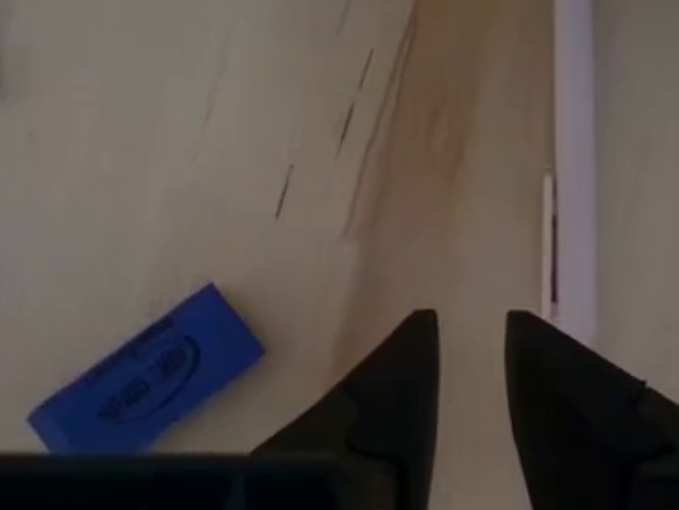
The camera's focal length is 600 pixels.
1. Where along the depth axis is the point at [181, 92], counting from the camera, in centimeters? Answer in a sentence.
From the lens, the point at [181, 92] is about 15.0 cm away.
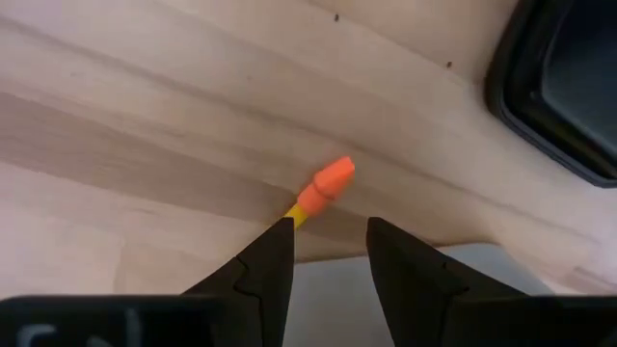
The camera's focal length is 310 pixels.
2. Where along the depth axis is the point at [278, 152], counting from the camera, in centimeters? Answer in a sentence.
From the lens, the point at [278, 152] is about 12.0 cm away.
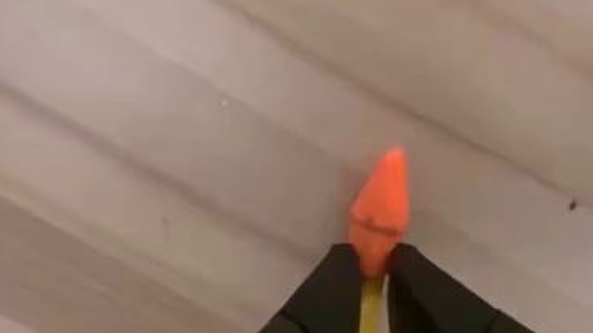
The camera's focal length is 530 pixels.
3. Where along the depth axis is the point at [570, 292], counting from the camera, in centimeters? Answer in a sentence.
From the lens, the point at [570, 292] is about 11.3 cm away.
